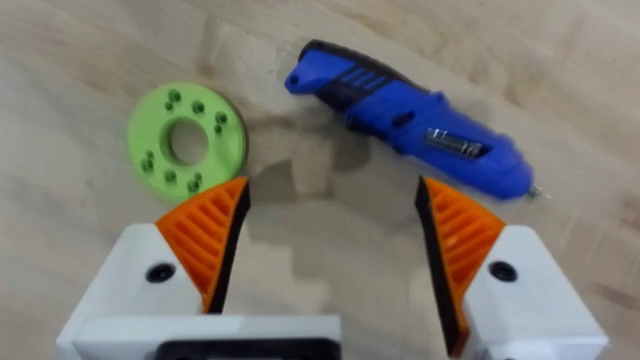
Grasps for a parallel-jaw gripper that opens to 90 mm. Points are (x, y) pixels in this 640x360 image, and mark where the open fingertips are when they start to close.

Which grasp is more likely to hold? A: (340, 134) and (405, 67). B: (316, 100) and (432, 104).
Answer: A

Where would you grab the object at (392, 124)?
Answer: [[387, 164], [433, 78]]

